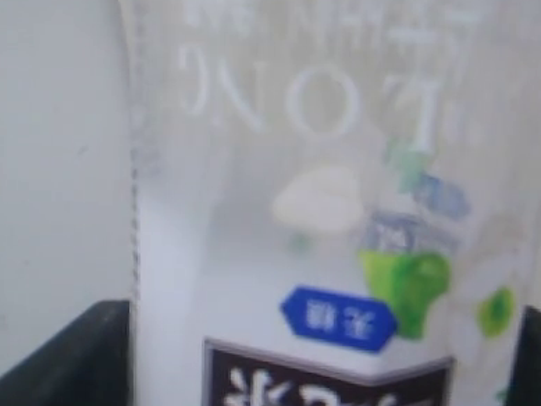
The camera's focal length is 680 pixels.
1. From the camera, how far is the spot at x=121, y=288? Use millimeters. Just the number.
504
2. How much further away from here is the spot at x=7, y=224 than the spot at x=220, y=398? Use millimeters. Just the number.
342
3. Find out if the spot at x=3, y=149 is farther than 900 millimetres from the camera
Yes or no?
No
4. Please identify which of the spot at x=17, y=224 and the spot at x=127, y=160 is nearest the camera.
spot at x=17, y=224
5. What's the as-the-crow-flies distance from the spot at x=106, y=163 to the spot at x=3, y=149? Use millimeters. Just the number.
79
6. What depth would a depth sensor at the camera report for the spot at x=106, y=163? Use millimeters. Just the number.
473
